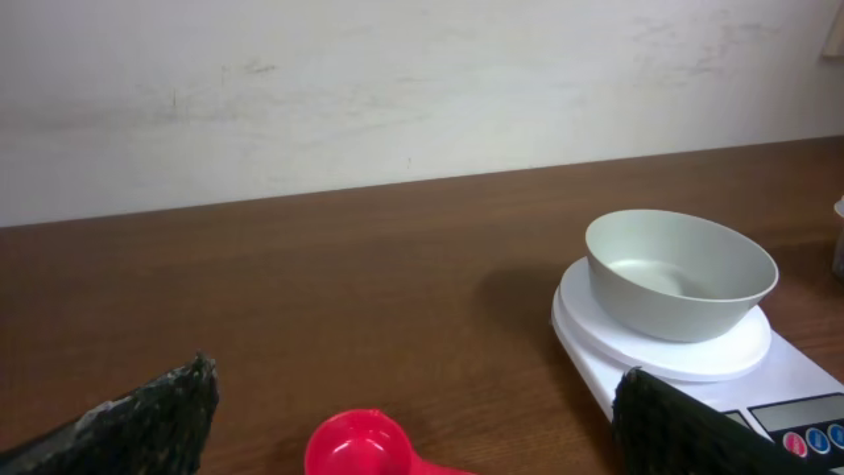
* **closest to end effector among the scoop at x=359, y=443 and the bowl at x=681, y=275:** The scoop.
* **lateral move to align with the scale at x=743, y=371:** 21 centimeters right.
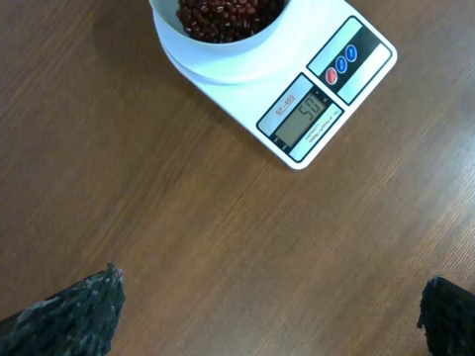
* **lateral move to align with the bowl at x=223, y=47:** 4 centimeters left.
